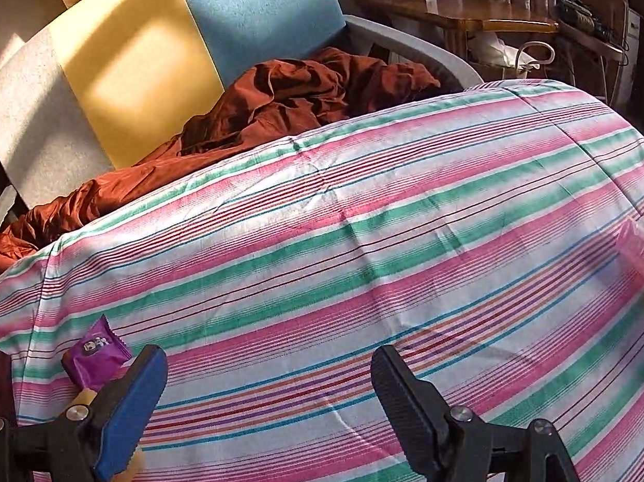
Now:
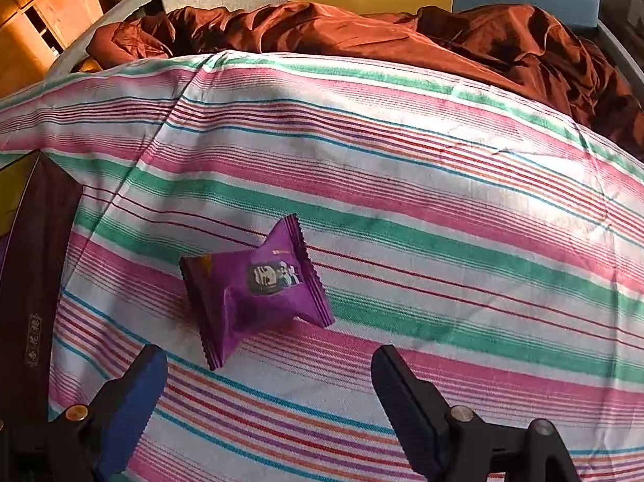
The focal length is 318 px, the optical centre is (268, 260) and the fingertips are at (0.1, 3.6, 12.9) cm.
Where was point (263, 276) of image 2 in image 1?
[88, 347]
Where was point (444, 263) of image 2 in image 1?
[189, 297]
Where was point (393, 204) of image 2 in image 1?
[155, 282]
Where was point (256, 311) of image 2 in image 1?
[92, 365]
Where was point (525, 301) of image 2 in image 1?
[253, 284]
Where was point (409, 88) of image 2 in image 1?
[160, 204]
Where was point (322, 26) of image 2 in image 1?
[103, 193]
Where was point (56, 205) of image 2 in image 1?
out of view
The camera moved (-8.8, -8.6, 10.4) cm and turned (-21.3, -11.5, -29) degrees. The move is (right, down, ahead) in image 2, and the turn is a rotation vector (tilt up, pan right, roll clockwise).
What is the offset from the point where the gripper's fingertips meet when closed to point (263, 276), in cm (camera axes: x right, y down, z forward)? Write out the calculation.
In image 1: (88, 347)
Lens distortion: significant, but it mostly cancels in the depth
With the camera's turn undone = (88, 347) rotated by (21.3, 11.5, 29) degrees = (171, 153)
Disparity in y = 153 − 276 = -123 px
Pixels from centre = 153 − 260 = -107 px
Depth = (focal length × move down − pixels from centre × move ahead) / disparity = (318 × (-8.6) − (-107) × 10.4) / (-123) = (-2734.8 − (-1112.8)) / (-123) = -1622 / (-123) = 13.2 cm
Right of the camera = (x − centre x) × depth / focal length = (263 − 268) × 13.2 / 318 = -0.2 cm
Down from the camera = (y − centre y) × depth / focal length = (276 − 260) × 13.2 / 318 = 0.7 cm
Offset = (right, down, depth) − fingertips = (-0.2, 0.7, 13.2) − (0.1, 3.6, 12.9) = (-0.3, -2.9, 0.3) cm
Is that point where the fingertips would close? no
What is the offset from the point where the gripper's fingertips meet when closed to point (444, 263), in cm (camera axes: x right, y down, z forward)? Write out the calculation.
In image 1: (189, 297)
Lens distortion: too large to triangulate
Depth ≈ 14.7 cm
Right of the camera ≈ 9.1 cm
Down from the camera ≈ 0.2 cm
Offset = (right, down, depth) − fingertips = (9.1, 0.2, 14.7) − (0.1, 3.6, 12.9) = (9.0, -3.4, 1.8) cm
Is that point where the fingertips would close? no
